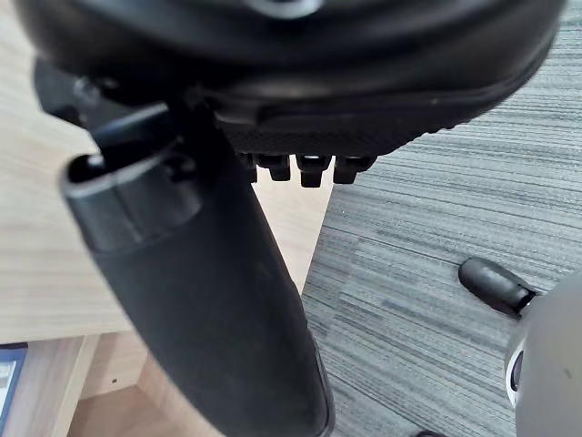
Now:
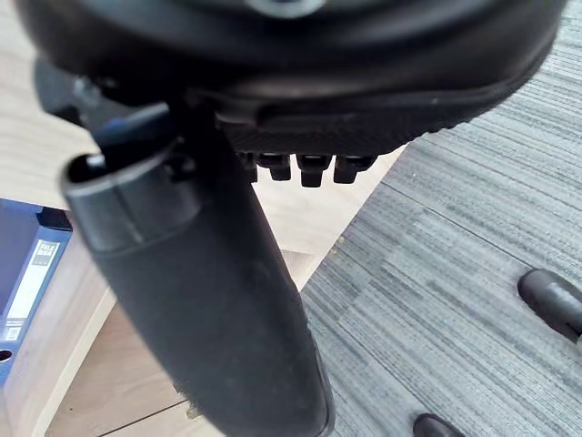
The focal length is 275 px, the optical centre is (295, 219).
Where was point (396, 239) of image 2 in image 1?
[345, 271]
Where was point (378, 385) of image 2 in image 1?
[370, 418]
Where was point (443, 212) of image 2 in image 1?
[375, 237]
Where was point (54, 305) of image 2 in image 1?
[20, 425]
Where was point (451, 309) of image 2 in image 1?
[409, 322]
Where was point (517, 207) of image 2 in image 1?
[430, 217]
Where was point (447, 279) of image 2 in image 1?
[397, 294]
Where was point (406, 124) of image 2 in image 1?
on the gripper
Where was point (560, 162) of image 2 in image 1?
[449, 173]
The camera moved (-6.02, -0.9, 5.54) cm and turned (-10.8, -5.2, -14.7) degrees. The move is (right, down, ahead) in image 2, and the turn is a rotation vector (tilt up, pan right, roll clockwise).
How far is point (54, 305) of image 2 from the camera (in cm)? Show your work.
Same point in image 1: (20, 425)
Lens distortion: too large to triangulate
Depth ≈ 35.5 cm
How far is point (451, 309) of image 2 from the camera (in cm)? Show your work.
Same point in image 1: (409, 322)
Lens distortion: small
With the camera's turn undone = (409, 322) rotated by (10.8, 5.2, 14.7) degrees = (408, 297)
Parallax in x = 408 - 451 = -43 px
Pixels from centre = 408 - 295 = 113 px
Depth = (focal length * move right - pixels from centre * move ahead) / parallax = (275 * (-6.02) - 113 * 5.54) / (-43) = (-1655.5 - 626.02) / (-43) = -2281.52 / (-43) = 53.1 cm
